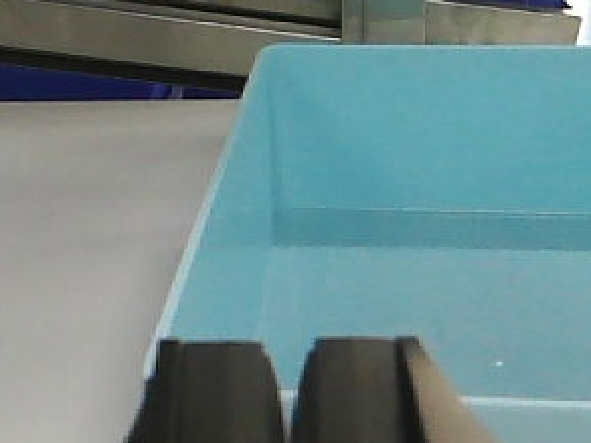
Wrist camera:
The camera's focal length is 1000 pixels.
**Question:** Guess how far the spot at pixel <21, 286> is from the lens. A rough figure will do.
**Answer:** 53cm.

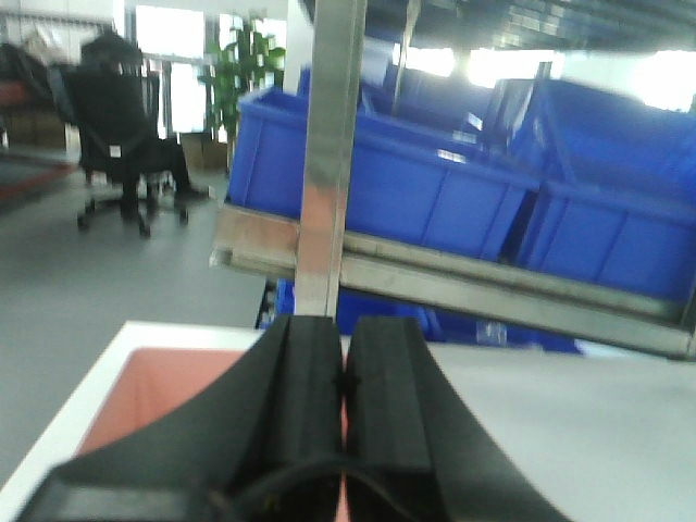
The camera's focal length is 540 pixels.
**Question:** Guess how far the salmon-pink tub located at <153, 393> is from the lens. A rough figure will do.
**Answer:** 51cm.

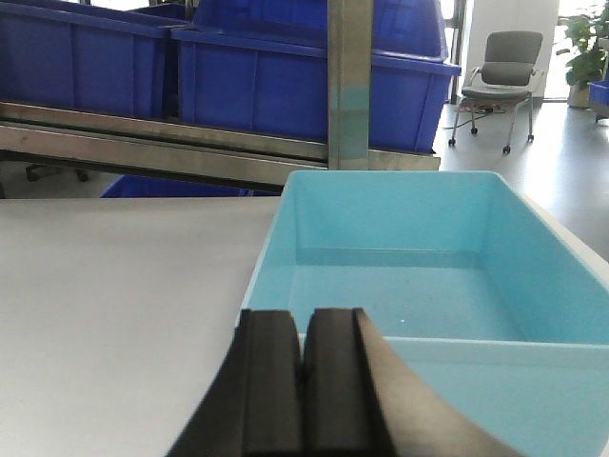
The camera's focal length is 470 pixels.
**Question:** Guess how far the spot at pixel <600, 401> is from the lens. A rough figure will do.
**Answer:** 26cm.

